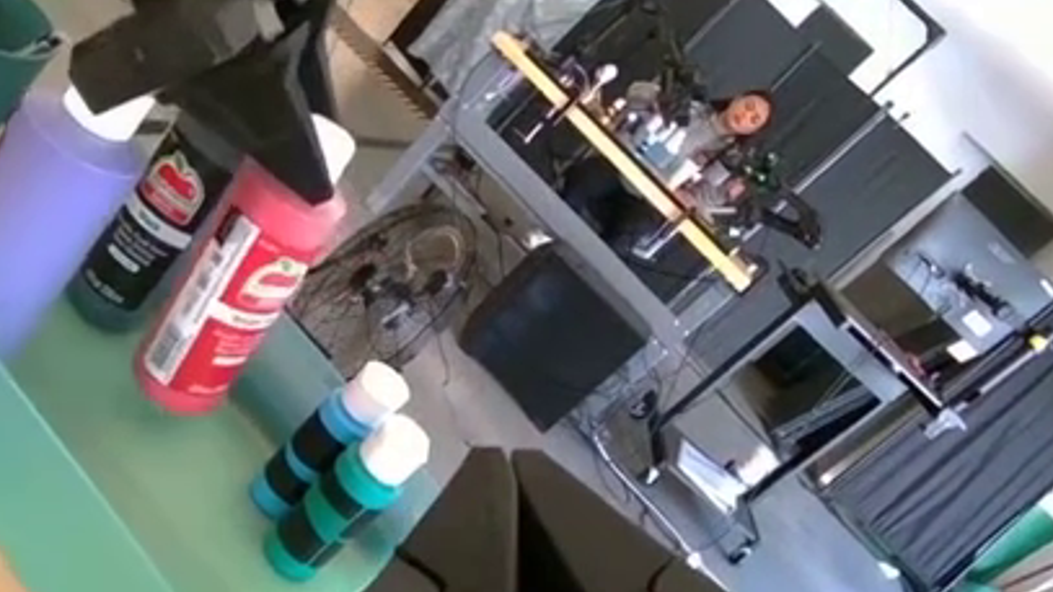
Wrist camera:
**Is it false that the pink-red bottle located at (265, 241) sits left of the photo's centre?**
no

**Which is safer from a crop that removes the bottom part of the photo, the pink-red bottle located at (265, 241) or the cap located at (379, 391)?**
the pink-red bottle

